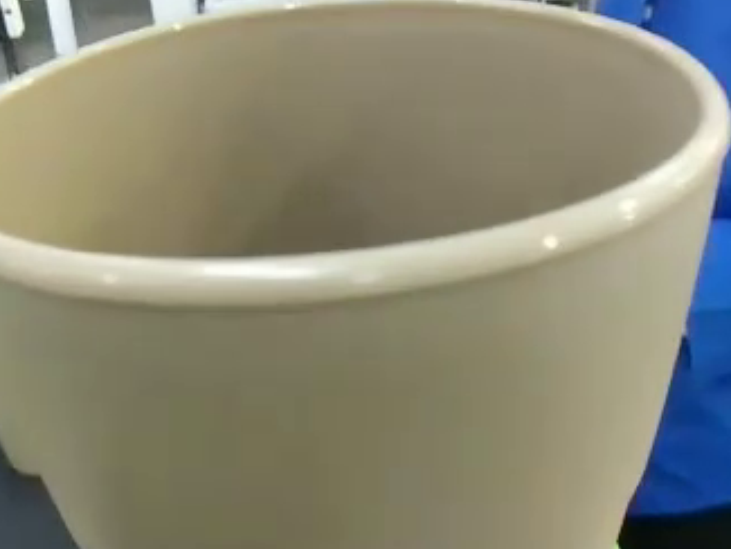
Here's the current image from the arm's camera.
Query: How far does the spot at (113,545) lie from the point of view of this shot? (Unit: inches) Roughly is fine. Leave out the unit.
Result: 3
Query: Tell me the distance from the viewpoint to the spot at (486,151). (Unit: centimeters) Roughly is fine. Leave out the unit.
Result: 11
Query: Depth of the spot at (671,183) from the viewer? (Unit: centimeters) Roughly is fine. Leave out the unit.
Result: 6
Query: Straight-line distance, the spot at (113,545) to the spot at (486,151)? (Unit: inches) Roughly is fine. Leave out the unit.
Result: 3
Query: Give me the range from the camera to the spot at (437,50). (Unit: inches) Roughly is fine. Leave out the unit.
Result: 4
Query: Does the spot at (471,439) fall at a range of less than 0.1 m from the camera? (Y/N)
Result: Y
